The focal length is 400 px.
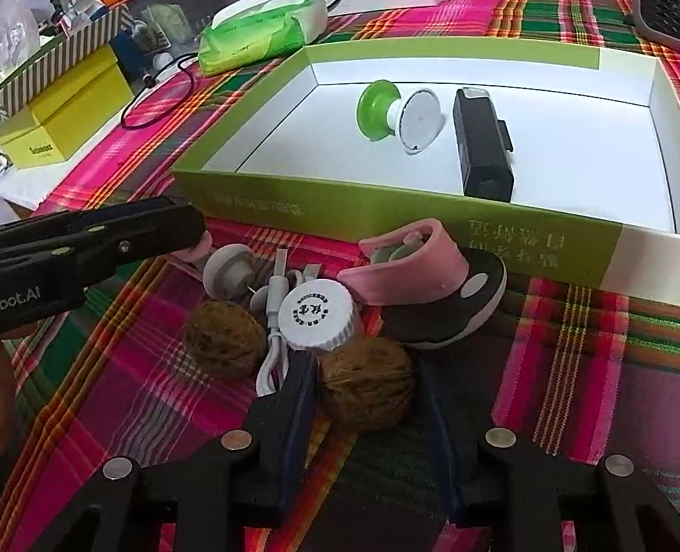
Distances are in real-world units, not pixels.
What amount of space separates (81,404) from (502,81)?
305 mm

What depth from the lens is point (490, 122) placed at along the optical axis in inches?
6.29

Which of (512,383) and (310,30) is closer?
(512,383)

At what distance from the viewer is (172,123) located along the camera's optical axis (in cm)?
34.3

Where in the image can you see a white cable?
[274, 301]

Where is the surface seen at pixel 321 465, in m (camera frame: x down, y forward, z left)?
(0.062, 0.121, 0.007)

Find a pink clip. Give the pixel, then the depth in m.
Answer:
(408, 268), 0.117 m

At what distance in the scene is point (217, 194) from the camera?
191mm

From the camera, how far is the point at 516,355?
124mm

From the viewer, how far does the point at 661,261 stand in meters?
0.100

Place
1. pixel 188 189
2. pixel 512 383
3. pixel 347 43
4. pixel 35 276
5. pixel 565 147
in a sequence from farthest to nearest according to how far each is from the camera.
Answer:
pixel 347 43 → pixel 188 189 → pixel 565 147 → pixel 512 383 → pixel 35 276

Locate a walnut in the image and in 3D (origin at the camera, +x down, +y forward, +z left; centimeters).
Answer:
[366, 389], at (3.2, 11.1, -0.7)

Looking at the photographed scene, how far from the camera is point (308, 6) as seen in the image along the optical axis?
0.343 metres

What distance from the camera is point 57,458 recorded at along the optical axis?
0.148 m

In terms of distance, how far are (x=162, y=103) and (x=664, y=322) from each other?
0.480 m

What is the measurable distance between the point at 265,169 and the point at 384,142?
2.88 inches

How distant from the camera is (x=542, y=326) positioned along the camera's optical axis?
0.126 meters

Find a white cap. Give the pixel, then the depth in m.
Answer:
(317, 317), 0.134 m

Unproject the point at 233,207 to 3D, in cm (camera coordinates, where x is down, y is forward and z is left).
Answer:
(-3.4, 19.6, 5.4)

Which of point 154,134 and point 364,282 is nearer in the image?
point 364,282

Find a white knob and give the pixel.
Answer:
[229, 268]

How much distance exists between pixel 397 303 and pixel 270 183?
0.247ft
